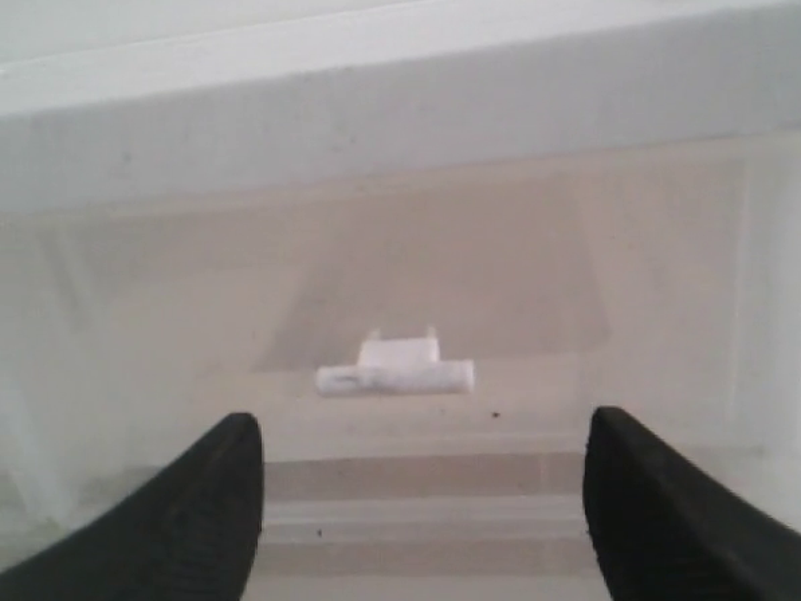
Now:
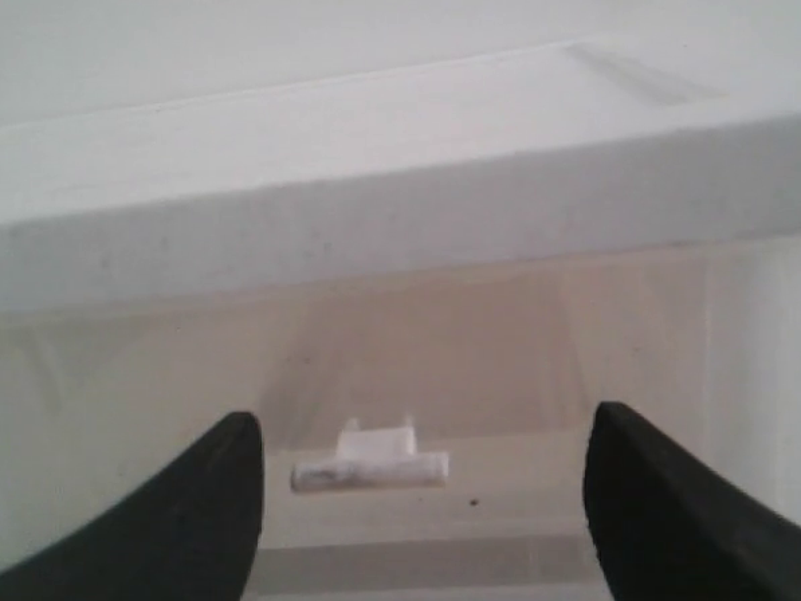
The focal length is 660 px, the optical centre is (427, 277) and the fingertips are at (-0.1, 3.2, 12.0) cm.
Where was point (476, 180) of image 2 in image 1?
[511, 67]
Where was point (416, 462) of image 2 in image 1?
[439, 370]
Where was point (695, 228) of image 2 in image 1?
[735, 119]
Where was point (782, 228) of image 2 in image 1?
out of view
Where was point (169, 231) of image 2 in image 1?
[190, 123]
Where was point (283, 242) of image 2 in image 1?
[309, 135]
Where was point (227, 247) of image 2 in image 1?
[250, 141]
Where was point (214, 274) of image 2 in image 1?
[237, 170]
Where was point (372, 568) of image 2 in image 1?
[392, 478]
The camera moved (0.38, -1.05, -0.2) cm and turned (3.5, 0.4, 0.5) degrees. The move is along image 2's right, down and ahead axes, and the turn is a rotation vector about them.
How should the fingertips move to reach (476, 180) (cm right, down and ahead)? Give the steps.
Match in image 1: (511, 67)
Lens distortion: small
Corrected for the turn = (511, 67) rotated by (-3.5, -0.4, -0.5) degrees = (503, 110)
Shift in y = 110 - 180 = -70 px
Pixels from centre = 110 - 277 = -167 px
Depth = (focal length · move down - pixels from centre · move ahead) / shift = (660 · (-1.05) - (-167) · (-0.2)) / (-70) = (-693 - 33.4) / (-70) = -726.4 / (-70) = 10.4 cm
Right of the camera = (x - centre x) · depth / focal length = (476 - 427) · 10.4 / 660 = 0.8 cm
Down from the camera = (y - centre y) · depth / focal length = (180 - 277) · 10.4 / 660 = -1.5 cm
Offset = (right, down, depth) - fingertips = (0.8, -1.5, 10.4) - (-0.1, 3.2, 12.0) = (0.9, -4.7, -1.6) cm
Between the fingers? no
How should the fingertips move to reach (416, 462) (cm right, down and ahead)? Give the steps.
Match in image 1: (439, 370)
Lens distortion: small
Corrected for the turn = (439, 370) rotated by (-3.5, -0.4, -0.5) degrees = (435, 411)
Shift in y = 411 - 462 = -51 px
Pixels from centre = 411 - 277 = 134 px
Depth = (focal length · move down - pixels from centre · move ahead) / shift = (660 · (-1.05) - 134 · (-0.2)) / (-51) = (-693 - (-26.8)) / (-51) = -666.2 / (-51) = 13.1 cm
Right of the camera = (x - centre x) · depth / focal length = (416 - 427) · 13.1 / 660 = -0.2 cm
Down from the camera = (y - centre y) · depth / focal length = (462 - 277) · 13.1 / 660 = 3.7 cm
Offset = (right, down, depth) - fingertips = (-0.2, 3.7, 13.1) - (-0.1, 3.2, 12.0) = (-0.1, 0.5, 1.1) cm
Between the fingers? maybe
